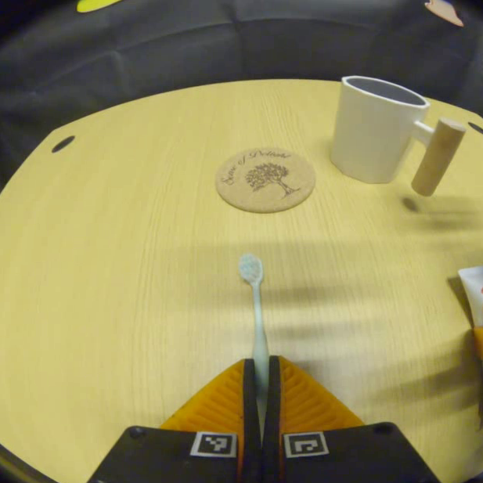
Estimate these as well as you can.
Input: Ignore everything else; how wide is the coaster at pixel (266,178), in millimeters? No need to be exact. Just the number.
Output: 100
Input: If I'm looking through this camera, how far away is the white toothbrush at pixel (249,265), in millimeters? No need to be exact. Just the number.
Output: 193
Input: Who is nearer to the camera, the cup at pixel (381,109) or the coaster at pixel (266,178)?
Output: cup
